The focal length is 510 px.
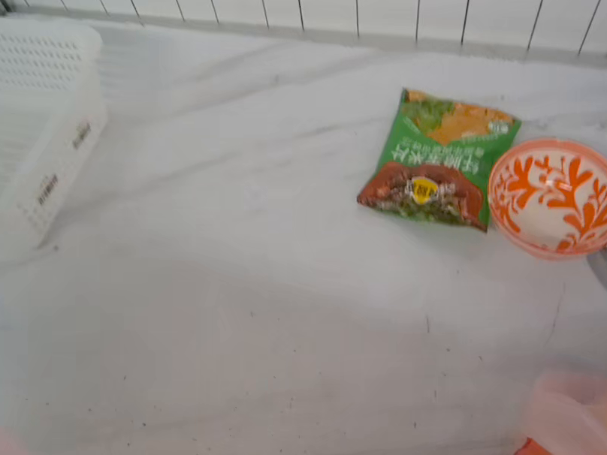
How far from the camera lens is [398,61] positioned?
0.634 metres

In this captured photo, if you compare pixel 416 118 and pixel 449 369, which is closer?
pixel 449 369

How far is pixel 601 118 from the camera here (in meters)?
0.549

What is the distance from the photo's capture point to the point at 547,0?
0.579 meters

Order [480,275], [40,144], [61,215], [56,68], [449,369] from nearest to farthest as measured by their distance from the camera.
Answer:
1. [449,369]
2. [480,275]
3. [40,144]
4. [61,215]
5. [56,68]

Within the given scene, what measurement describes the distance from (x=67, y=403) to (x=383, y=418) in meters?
0.299

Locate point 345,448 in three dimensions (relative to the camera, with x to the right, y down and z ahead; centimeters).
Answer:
(3.5, 17.6, 42.2)

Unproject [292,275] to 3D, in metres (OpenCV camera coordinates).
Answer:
(-0.012, 0.047, 0.510)

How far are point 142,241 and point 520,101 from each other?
0.447 m

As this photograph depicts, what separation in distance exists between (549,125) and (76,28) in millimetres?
536

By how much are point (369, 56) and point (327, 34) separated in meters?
0.088

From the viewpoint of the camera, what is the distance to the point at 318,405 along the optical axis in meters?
0.443

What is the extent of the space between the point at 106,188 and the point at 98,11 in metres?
0.351

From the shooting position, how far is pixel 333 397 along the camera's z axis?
444mm

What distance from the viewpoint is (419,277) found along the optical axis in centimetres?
49.0

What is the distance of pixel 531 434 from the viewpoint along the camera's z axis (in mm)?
358

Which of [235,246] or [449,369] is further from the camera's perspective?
[235,246]

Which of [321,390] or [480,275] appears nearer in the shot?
[321,390]

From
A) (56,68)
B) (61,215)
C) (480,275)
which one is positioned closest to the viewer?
(480,275)

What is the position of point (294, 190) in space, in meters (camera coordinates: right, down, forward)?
(-0.012, -0.037, 0.562)

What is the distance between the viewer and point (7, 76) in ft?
2.185

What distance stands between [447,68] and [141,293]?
0.428 metres

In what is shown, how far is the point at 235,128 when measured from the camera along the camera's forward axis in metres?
0.620
